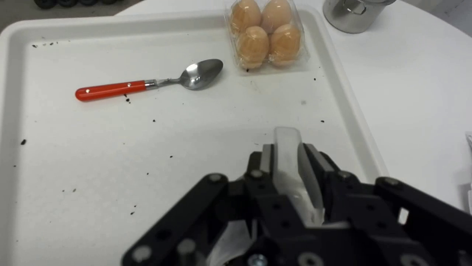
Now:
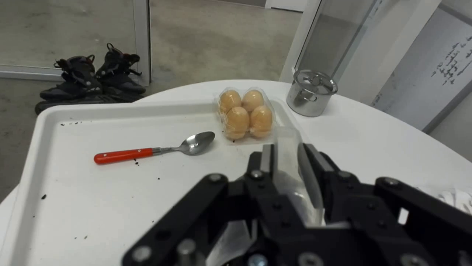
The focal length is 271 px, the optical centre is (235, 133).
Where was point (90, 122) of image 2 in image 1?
[68, 42]
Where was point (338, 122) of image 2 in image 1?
[388, 41]
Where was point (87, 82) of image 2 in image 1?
out of view
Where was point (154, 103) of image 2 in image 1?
[146, 17]
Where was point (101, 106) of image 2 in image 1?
[77, 22]
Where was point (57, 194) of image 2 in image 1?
[37, 139]
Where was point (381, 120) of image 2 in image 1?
[446, 39]
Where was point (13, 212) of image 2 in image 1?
out of view
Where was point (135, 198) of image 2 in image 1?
[128, 145]
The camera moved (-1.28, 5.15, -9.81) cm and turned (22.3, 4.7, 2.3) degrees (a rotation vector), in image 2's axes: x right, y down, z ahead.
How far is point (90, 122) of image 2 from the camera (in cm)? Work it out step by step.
Match in image 1: (68, 42)
Lens distortion: small
Without the rotation = (68, 42) rotated by (-22.3, -4.7, -2.3) degrees = (43, 156)
Parallax in x = 43 - 90 = -47 px
Pixels from centre = 43 - 235 = -192 px
Depth = (focal length * move right - pixels from centre * move ahead) / parallax = (271 * (-1.28) - (-192) * (-9.81)) / (-47) = (-346.88 - 1883.52) / (-47) = -2230.4 / (-47) = 47.5 cm
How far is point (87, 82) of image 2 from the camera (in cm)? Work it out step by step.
Match in image 1: out of view, so can't triangulate
Estimated depth ~ 145.1 cm
